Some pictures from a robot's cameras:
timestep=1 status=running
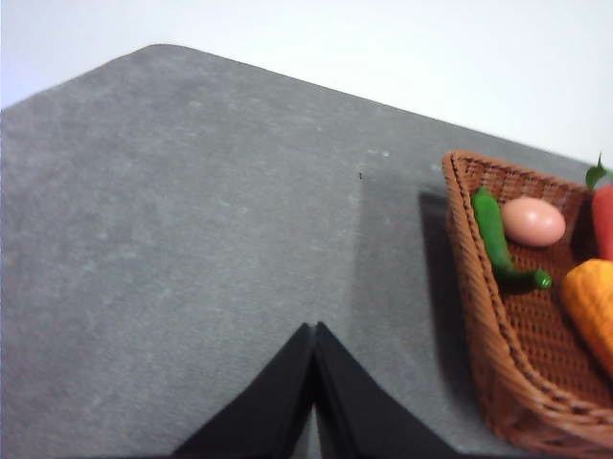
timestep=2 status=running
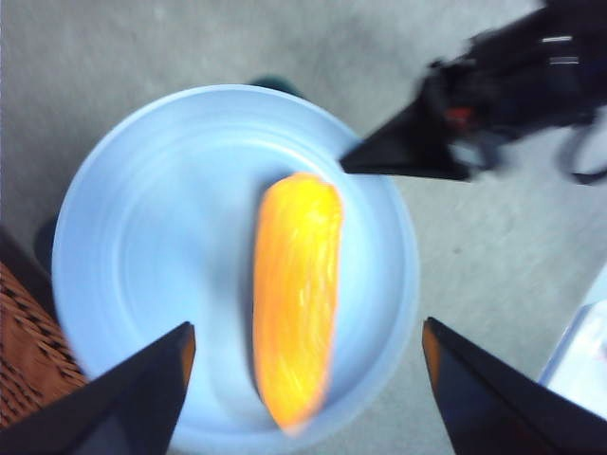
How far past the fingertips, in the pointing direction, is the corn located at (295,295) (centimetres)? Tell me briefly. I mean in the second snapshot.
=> 9.2 cm ahead.
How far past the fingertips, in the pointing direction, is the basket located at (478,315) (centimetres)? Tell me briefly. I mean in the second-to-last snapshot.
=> 10.2 cm from the fingertips.
